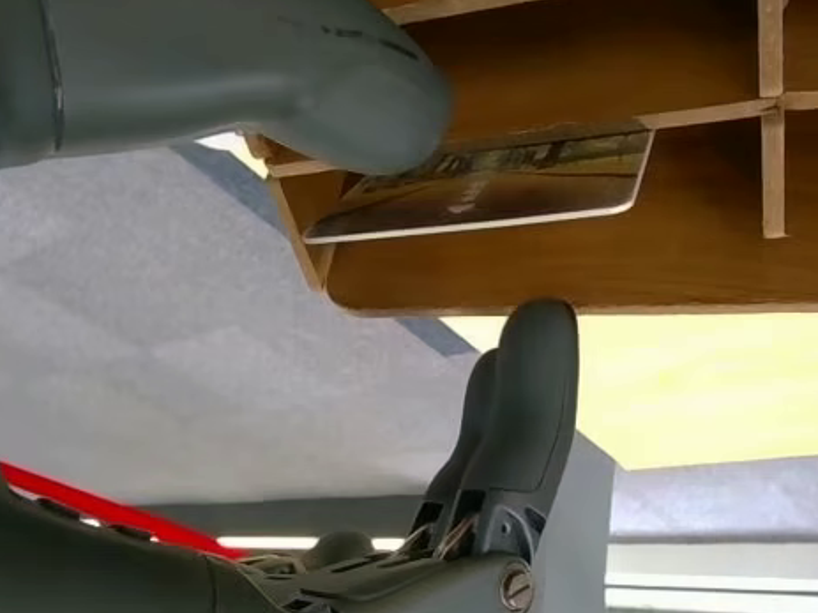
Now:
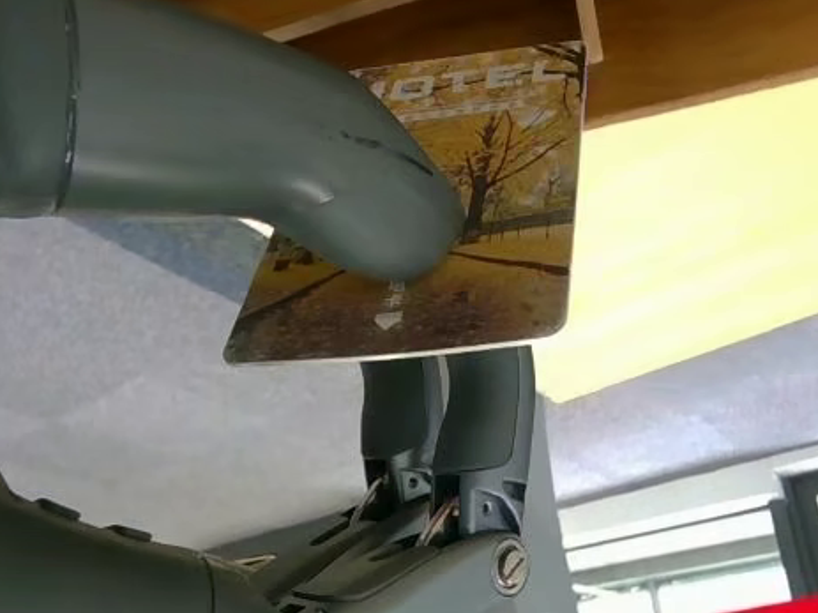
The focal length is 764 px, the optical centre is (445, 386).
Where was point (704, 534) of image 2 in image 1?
[756, 604]
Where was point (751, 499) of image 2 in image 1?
[815, 581]
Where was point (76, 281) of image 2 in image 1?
[191, 225]
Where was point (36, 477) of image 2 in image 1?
[118, 401]
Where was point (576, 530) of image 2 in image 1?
[623, 569]
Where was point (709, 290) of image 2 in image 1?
[817, 397]
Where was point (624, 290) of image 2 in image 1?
[723, 378]
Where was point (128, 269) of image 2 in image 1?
[240, 223]
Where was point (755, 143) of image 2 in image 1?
out of view
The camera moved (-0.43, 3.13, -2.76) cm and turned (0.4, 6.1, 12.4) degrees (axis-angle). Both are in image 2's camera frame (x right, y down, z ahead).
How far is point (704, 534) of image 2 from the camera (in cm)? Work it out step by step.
Match in image 1: (756, 604)
Lens distortion: small
With the camera's turn undone = (756, 604) rotated by (-0.4, -6.1, -12.4) degrees = (704, 540)
Disparity in y = 540 - 534 = 6 px, too small to triangulate
Depth by eye ≈ 408.9 cm
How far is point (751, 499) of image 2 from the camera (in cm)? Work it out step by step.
Match in image 1: (815, 581)
Lens distortion: small
With the camera's turn undone = (815, 581) rotated by (-0.4, -6.1, -12.4) degrees = (752, 506)
Disparity in y = 506 - 499 = 7 px, too small to triangulate
Depth by eye ≈ 370.9 cm
